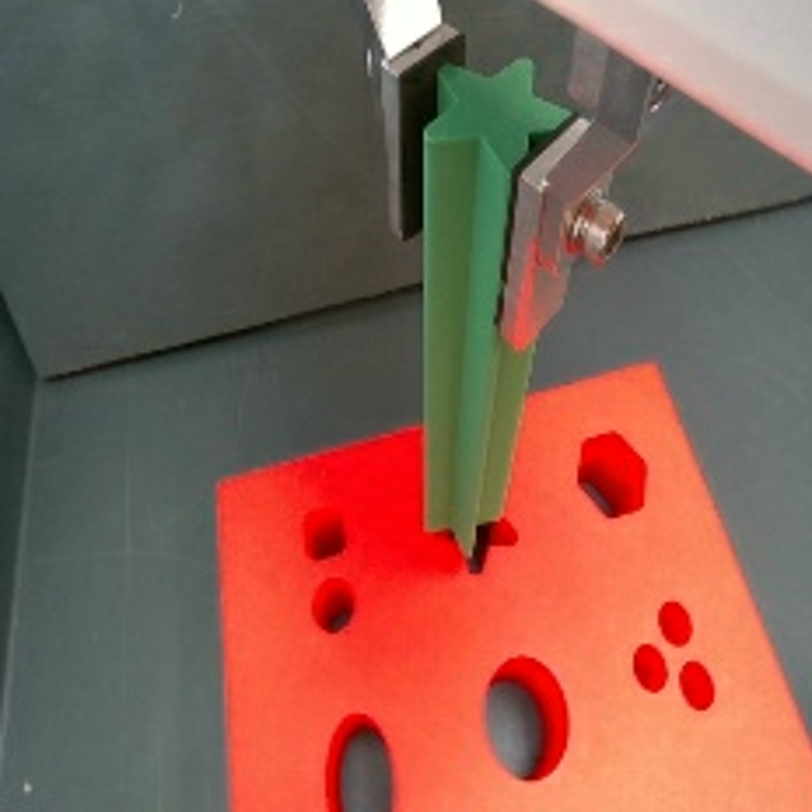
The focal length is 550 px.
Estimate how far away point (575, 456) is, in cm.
27.1
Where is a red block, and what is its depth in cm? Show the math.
Location: (621, 603)
Opposite edges: (222, 589), (747, 589)
Size in the image = 747 - 222 = 525 px
True size ≈ 23.5 cm
Distance = focal length · true size / size in the image = 550 · 23.5 / 525 = 24.6 cm
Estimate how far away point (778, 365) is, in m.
0.357
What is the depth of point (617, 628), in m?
0.239
